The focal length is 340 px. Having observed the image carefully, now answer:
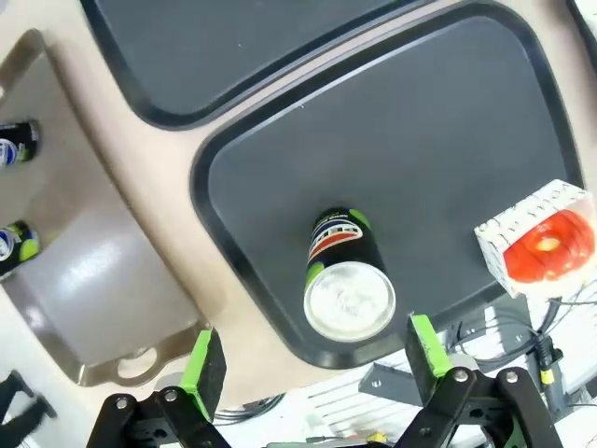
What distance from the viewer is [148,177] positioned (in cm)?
28.7

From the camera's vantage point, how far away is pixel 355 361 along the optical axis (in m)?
0.344

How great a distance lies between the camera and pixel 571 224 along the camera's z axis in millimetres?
221

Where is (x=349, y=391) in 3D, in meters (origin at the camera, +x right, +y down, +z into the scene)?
(0.079, 0.269, 0.560)

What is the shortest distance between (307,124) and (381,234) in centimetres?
11.6

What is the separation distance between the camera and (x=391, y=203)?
0.284 metres

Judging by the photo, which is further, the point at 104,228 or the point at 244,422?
the point at 244,422

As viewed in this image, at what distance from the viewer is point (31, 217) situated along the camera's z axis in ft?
1.004

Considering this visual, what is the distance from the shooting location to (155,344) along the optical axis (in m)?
0.359

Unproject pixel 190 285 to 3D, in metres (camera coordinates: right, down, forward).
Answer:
(-0.116, 0.044, 0.326)

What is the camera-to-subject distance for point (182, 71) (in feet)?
0.814

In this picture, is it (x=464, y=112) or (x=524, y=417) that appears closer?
(x=524, y=417)

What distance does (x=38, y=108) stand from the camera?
0.848 ft

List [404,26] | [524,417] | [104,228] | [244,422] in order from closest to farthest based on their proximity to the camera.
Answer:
[524,417] < [404,26] < [104,228] < [244,422]

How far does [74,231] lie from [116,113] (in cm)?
14.0

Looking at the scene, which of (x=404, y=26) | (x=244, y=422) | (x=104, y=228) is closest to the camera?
(x=404, y=26)

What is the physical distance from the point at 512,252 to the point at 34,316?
570 millimetres

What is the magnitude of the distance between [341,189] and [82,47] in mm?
292

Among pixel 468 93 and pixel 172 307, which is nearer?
pixel 468 93

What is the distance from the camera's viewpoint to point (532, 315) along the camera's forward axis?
0.490 m

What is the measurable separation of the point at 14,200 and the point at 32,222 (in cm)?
4.1

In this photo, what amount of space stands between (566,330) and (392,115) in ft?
1.897

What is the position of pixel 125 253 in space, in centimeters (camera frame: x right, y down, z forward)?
(-18.6, 1.2, 31.5)
